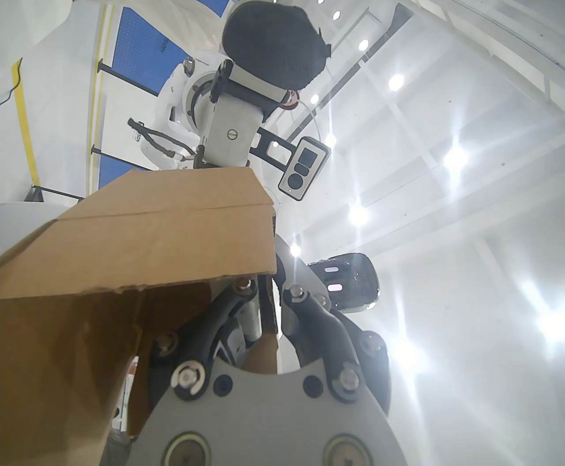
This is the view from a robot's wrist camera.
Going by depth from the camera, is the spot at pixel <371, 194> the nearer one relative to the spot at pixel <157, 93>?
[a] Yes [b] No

b

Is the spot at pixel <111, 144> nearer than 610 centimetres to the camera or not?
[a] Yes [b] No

a

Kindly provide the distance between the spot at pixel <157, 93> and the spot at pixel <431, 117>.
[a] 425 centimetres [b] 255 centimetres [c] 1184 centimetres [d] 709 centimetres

a

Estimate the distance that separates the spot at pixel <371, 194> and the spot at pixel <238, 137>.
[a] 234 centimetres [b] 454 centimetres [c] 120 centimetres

b

